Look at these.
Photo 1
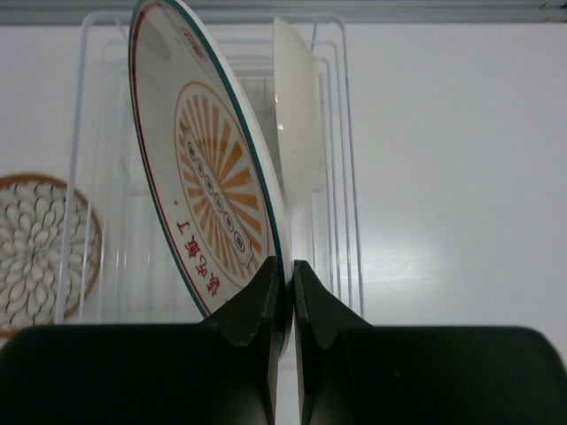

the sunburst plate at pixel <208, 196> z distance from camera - 21 cm.
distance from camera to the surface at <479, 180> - 51 cm.
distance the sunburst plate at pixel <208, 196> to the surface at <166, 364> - 18 cm.
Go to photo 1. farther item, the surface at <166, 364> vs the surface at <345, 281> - The surface at <345, 281>.
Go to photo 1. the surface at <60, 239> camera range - 45 cm.
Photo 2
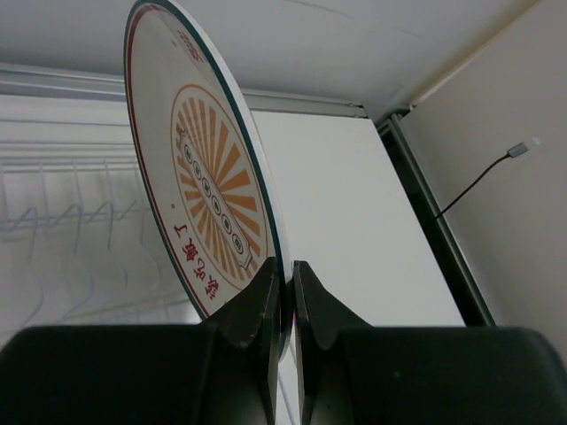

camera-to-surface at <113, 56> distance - 46 cm.
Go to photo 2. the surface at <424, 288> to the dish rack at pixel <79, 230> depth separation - 25 cm.
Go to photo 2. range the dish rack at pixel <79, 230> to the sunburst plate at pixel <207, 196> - 24 cm.
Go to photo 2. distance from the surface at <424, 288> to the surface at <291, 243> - 27 cm.
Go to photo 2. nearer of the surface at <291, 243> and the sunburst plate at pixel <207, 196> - The sunburst plate at pixel <207, 196>.
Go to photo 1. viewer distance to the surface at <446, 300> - 47 cm.
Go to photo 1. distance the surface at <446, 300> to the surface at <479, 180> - 18 cm.
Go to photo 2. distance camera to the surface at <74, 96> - 42 cm.
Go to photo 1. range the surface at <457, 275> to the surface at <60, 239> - 54 cm.
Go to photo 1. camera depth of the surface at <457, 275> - 48 cm.
